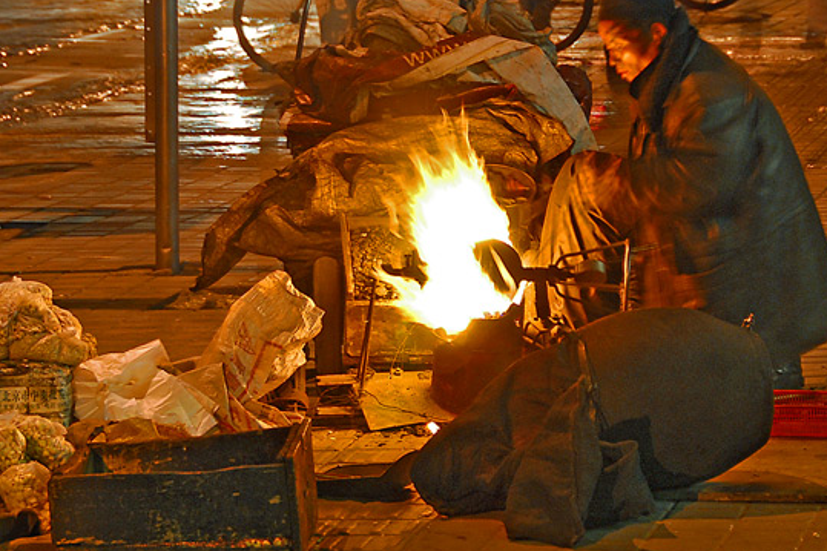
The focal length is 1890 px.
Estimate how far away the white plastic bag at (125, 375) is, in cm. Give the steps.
Endpoints: (72, 388), (168, 360)
Actual span: about 30.3 cm
Span in pixels = sqrt((168 - 72)^2 + (388 - 360)^2) = 100 px
Distance from the camera = focal length * actual span / span in pixels = 1890 * 30.3 / 100 = 572.7 cm
